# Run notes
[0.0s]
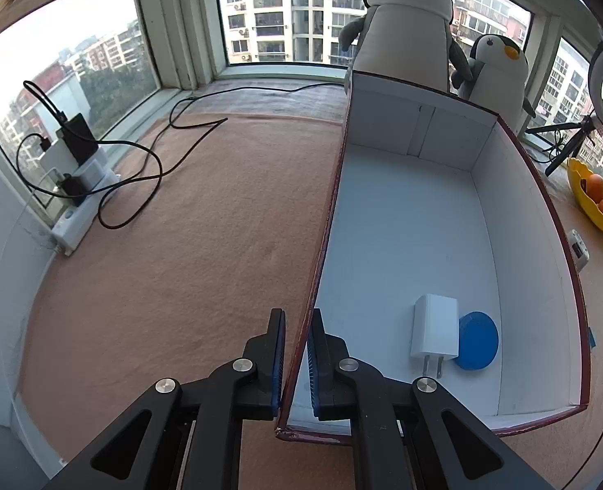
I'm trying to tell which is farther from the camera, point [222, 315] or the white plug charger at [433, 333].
For point [222, 315] versus the white plug charger at [433, 333], the deeper object is point [222, 315].
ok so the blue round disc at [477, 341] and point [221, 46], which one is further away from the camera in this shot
Of the blue round disc at [477, 341] and point [221, 46], the one sitting further away is point [221, 46].
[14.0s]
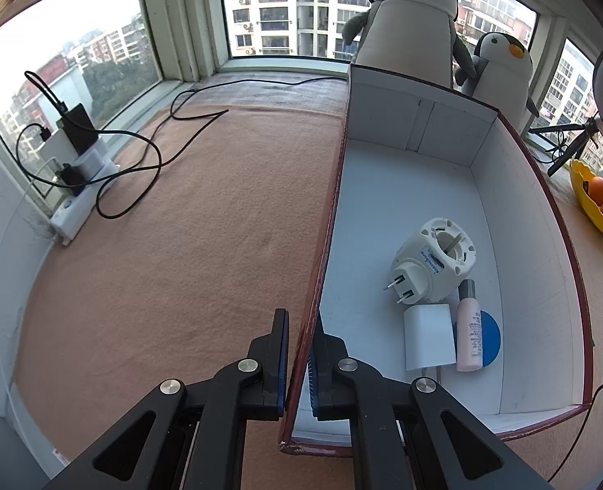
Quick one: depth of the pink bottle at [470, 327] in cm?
The pink bottle at [470, 327] is at a depth of 14.7 cm.
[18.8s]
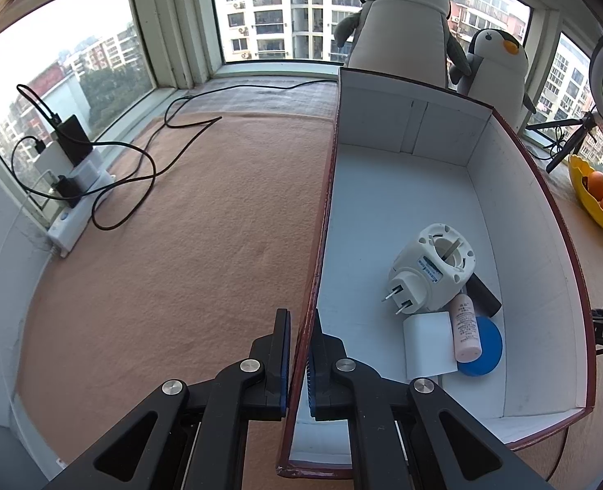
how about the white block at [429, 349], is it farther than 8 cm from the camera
Yes.
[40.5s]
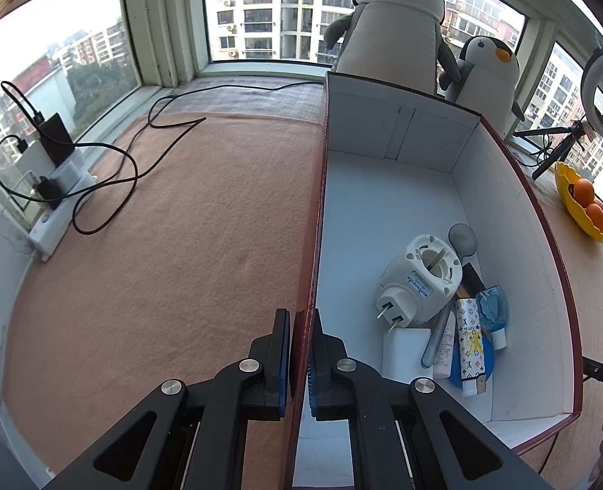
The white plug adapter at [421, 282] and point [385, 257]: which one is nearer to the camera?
For the white plug adapter at [421, 282] versus point [385, 257], closer to the camera is the white plug adapter at [421, 282].
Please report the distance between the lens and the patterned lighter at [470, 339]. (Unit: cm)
The distance from the camera to the patterned lighter at [470, 339] is 15.5 cm.
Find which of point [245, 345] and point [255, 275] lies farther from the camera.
For point [245, 345] versus point [255, 275], the deeper object is point [255, 275].
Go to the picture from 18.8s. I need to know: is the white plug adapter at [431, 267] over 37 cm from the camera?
No.
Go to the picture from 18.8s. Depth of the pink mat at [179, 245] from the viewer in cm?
The camera is separated from the pink mat at [179, 245] by 22.3 cm.
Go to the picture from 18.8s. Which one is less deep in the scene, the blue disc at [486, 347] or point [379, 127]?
The blue disc at [486, 347] and point [379, 127] differ in depth, and the closer of them is the blue disc at [486, 347].
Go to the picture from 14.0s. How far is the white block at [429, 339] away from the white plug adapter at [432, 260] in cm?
The actual distance between the white block at [429, 339] and the white plug adapter at [432, 260] is close to 5.5 cm.
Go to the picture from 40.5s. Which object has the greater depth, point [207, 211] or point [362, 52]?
Between point [207, 211] and point [362, 52], the object deeper in the scene is point [362, 52].
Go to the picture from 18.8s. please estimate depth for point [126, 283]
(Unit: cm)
Relative to the camera, point [126, 283] sits at a depth of 20.0 cm.
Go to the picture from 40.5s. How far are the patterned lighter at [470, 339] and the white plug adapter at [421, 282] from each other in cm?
The direct distance between the patterned lighter at [470, 339] and the white plug adapter at [421, 282] works out to 7.2 cm.
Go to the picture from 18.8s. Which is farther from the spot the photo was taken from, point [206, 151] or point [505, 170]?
Between point [206, 151] and point [505, 170], the one lying at greater depth is point [206, 151].
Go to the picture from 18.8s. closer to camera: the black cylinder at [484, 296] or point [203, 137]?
Of the black cylinder at [484, 296] and point [203, 137], the lower depth value goes to the black cylinder at [484, 296].
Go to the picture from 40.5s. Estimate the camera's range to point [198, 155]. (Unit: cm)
The range from the camera to point [198, 155] is 28.3 cm.
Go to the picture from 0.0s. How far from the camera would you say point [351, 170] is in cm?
Point [351, 170] has a depth from the camera of 27.6 cm.
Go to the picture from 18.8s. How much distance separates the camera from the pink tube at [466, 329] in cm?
The estimated depth of the pink tube at [466, 329] from the camera is 14.6 cm.
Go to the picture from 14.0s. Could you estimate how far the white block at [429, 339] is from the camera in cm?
The depth of the white block at [429, 339] is 15.2 cm.
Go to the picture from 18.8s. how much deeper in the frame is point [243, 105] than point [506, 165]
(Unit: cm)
The range offset of point [243, 105] beyond point [506, 165] is 17.7 cm.
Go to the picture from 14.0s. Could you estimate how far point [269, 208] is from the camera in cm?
Point [269, 208] lies at roughly 24.0 cm from the camera.
